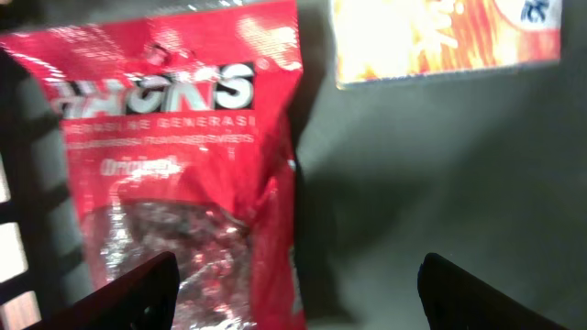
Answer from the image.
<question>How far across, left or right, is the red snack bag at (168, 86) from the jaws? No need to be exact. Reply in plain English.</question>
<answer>Around 0.05 m to the left.</answer>
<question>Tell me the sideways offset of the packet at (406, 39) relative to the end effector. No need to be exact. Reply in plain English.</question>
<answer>From here, 0.04 m to the right.</answer>
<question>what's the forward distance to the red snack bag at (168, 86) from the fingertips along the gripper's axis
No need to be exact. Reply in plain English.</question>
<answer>0.05 m along the approach axis.</answer>
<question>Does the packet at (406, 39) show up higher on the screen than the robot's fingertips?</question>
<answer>Yes.</answer>
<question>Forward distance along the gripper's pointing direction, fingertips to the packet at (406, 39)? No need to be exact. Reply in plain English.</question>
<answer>About 0.04 m, forward only.</answer>
